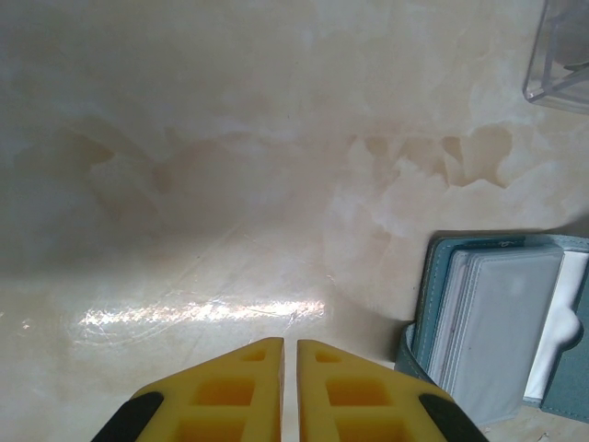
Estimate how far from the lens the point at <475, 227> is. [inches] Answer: approx. 6.5 inches
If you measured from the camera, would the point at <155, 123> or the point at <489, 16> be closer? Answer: the point at <155, 123>
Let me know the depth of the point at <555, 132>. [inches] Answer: approx. 6.6 inches
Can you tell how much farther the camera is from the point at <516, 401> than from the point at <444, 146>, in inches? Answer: approx. 1.8 inches
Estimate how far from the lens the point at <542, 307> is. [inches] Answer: approx. 7.1 inches
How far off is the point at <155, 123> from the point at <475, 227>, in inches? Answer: approx. 5.6 inches
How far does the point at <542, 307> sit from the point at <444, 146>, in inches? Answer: approx. 4.0 inches
